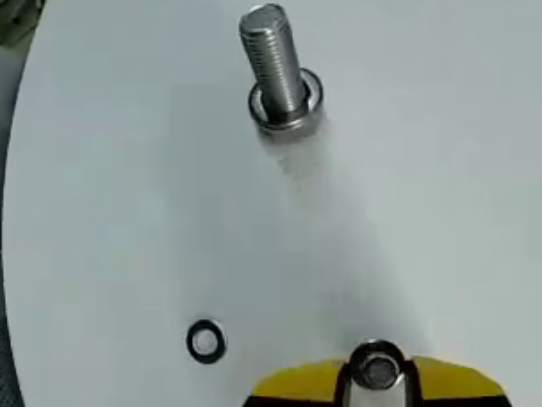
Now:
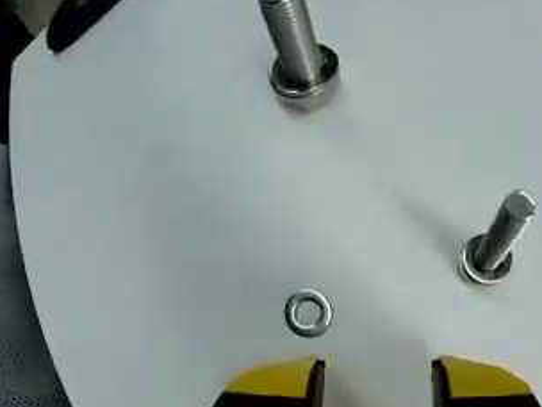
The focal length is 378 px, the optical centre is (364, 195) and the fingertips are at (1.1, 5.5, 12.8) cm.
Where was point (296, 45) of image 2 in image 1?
[277, 76]
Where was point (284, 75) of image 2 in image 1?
[262, 102]
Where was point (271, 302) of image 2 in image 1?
[185, 324]
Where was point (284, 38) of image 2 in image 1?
[264, 67]
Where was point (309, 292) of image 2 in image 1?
[211, 321]
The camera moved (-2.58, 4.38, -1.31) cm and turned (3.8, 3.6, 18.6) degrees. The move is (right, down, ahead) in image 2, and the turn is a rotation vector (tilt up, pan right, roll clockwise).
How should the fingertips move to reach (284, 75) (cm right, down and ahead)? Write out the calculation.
In image 1: (262, 102)
Lens distortion: small
Without the rotation = (262, 102) rotated by (-3.8, -3.6, -18.6) degrees = (217, 167)
Shift in y = 167 - 75 = 92 px
Pixels from centre = 167 - 195 = -28 px
Depth = (focal length * move down - pixels from centre * move ahead) / shift = (378 * 4.38 - (-28) * (-1.31)) / 92 = (1655.64 - 36.68) / 92 = 1618.96 / 92 = 17.6 cm
Right of the camera ~ -3.9 cm
Down from the camera ~ -5.9 cm
Offset = (right, down, depth) - fingertips = (-3.9, -5.9, 17.6) - (1.1, 5.5, 12.8) = (-5.0, -11.4, 4.8) cm
Is that point where the fingertips would close? no
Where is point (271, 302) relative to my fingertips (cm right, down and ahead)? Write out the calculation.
In image 1: (185, 324)
Lens distortion: too large to triangulate
Depth ~ 14.8 cm
Right of the camera ~ -3.8 cm
Down from the camera ~ 4.4 cm
Offset = (right, down, depth) - fingertips = (-3.8, 4.4, 14.8) - (1.1, 5.5, 12.8) = (-4.9, -1.1, 2.0) cm
Is that point where the fingertips would close? no
